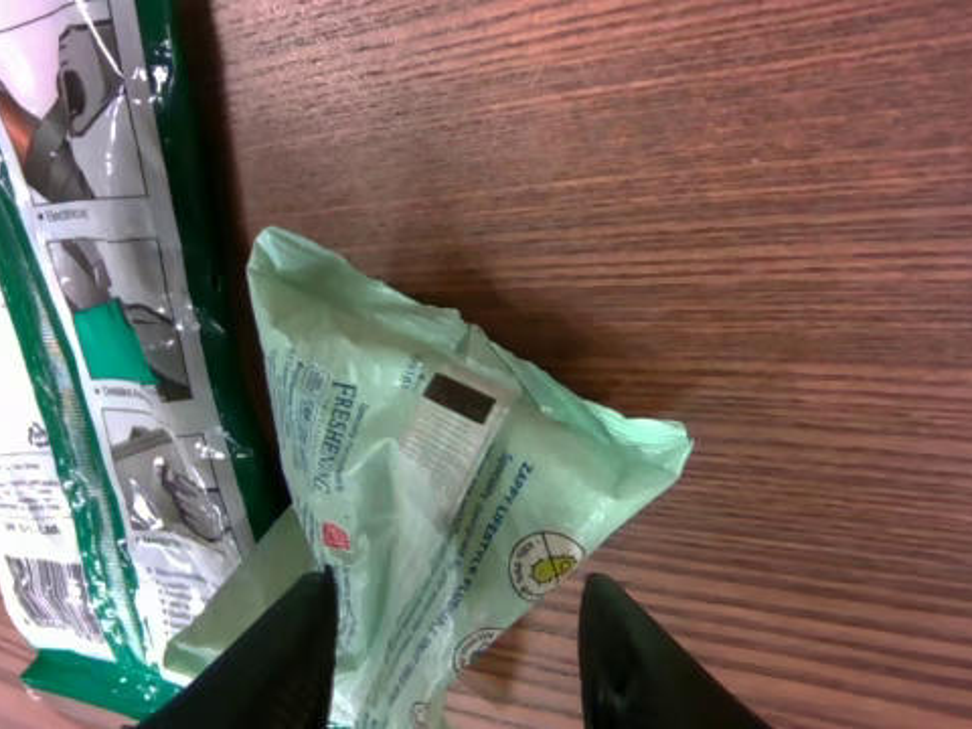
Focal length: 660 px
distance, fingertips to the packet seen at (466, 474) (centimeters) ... 2
